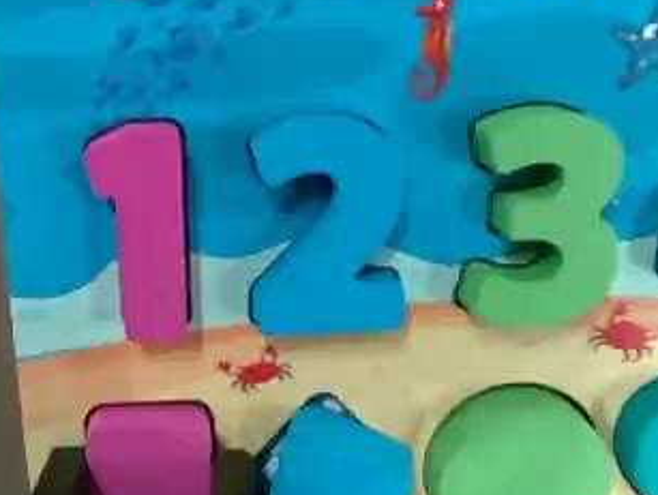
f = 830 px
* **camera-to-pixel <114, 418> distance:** 13.7 centimetres
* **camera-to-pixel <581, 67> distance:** 14.6 centimetres
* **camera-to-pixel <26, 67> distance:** 12.9 centimetres
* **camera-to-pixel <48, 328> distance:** 14.1 centimetres
